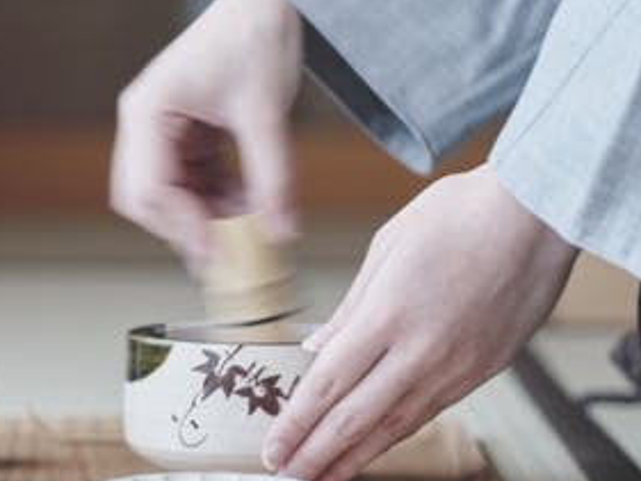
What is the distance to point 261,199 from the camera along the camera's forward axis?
131 cm

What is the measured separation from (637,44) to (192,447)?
39 cm

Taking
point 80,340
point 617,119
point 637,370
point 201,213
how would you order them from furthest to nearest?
1. point 80,340
2. point 637,370
3. point 201,213
4. point 617,119

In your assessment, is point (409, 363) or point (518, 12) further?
point (518, 12)

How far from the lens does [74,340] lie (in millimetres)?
2489

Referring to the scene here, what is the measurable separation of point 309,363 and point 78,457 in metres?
0.28

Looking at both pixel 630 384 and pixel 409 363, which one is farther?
pixel 630 384

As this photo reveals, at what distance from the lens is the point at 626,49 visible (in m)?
1.13

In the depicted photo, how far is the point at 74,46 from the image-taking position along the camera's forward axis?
6.46m

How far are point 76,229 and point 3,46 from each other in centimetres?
187

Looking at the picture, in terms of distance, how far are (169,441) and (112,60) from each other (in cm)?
532

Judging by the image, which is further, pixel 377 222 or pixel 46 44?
pixel 46 44

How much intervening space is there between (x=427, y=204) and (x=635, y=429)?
2.21 feet

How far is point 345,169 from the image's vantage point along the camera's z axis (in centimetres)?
577

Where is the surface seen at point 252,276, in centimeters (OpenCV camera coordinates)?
(-5, 3, 129)

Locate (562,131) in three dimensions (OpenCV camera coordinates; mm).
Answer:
(146, -66, 1136)

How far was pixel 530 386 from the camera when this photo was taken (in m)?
2.02

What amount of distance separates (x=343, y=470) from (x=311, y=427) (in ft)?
0.15

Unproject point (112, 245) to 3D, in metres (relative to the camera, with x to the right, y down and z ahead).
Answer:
(-0.47, 0.01, 4.21)

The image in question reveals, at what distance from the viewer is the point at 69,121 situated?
6.51 m

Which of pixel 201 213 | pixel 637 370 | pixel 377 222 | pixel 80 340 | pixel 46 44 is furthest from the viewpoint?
pixel 46 44

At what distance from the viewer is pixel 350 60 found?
1.43m

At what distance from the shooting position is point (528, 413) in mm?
1847
